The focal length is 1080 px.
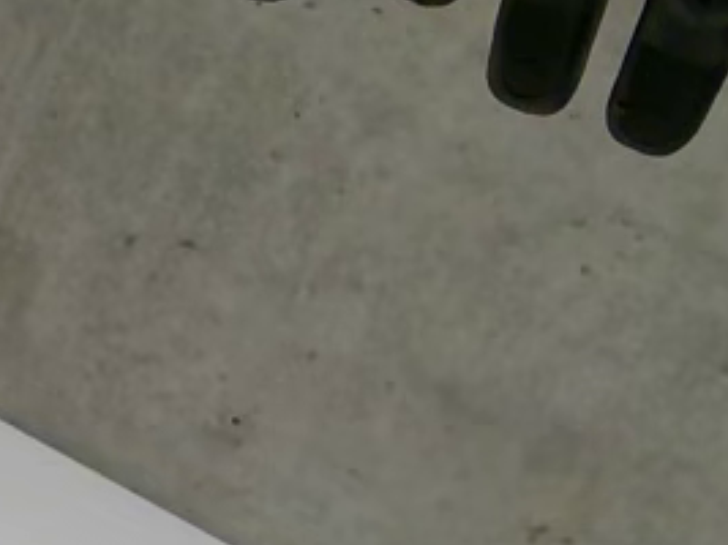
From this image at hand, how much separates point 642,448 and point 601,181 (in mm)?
161

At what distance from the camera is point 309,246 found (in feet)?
2.197

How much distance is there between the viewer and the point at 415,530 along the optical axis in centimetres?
68.3

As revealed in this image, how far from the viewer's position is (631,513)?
0.666m

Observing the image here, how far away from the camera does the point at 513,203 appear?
65.3 cm

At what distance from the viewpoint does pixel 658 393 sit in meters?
0.656

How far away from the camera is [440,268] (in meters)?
0.662

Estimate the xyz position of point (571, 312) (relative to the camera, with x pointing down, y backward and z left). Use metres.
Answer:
(0.024, -0.656, -0.120)

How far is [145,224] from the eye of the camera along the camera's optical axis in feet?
2.232

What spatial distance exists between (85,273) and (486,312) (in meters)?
0.256

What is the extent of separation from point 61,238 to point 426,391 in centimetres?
25.4

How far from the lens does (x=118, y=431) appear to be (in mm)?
699

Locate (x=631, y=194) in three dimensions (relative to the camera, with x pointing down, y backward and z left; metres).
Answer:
(-0.043, -0.645, -0.150)

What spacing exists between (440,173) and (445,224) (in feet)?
0.101

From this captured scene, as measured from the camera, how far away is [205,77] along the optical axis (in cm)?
66.6

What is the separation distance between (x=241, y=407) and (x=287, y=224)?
12.1cm

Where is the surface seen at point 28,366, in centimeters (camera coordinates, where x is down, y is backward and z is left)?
(6.3, -70.2, 22.5)

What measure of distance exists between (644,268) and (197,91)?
286mm
